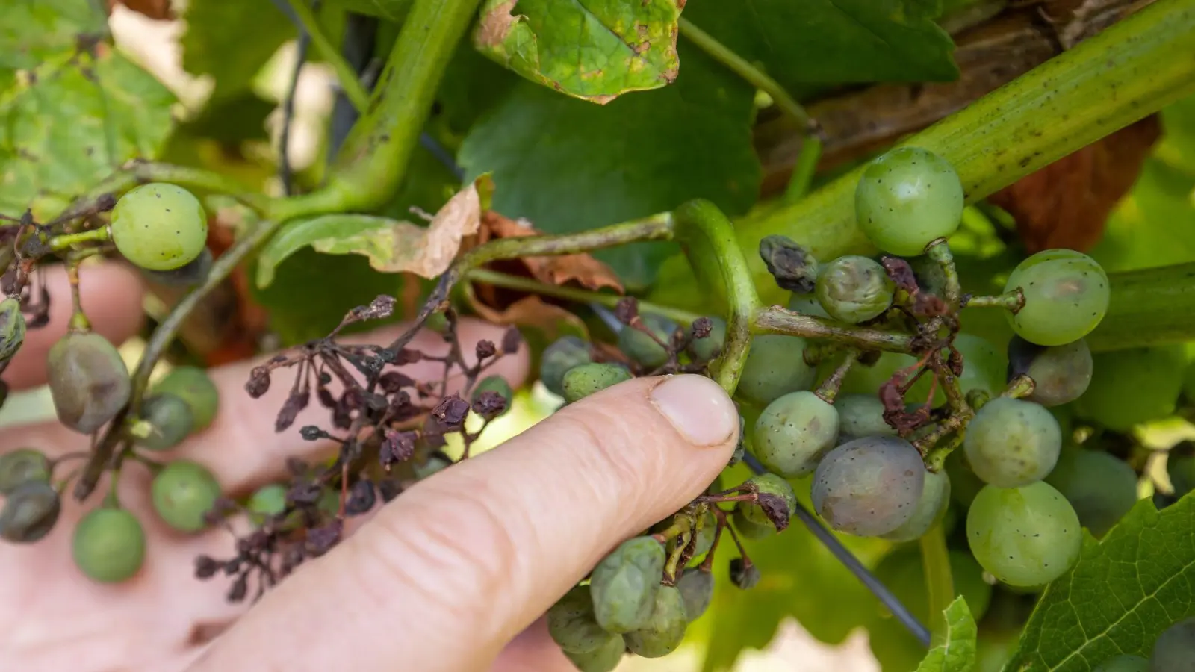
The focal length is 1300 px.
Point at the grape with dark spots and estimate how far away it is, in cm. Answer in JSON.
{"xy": [869, 485], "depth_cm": 16.7}
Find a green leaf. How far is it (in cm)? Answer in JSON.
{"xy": [621, 157], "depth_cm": 24.2}
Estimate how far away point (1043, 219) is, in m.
0.249
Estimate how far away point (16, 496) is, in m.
0.212
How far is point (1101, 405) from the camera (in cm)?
22.0
